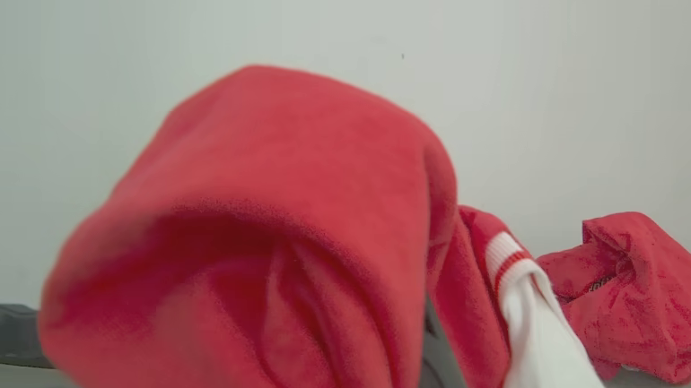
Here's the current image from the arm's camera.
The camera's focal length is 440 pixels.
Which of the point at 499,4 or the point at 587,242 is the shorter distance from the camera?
The point at 587,242, by the look of it.
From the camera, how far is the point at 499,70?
Around 24.6 in.
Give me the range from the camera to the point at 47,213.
It's 29.3 in away.
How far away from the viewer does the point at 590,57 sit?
It's 23.9 in away.
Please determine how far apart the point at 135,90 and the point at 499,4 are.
It's about 20.7 in.
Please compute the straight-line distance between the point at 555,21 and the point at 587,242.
Around 14.1 in, point to point.
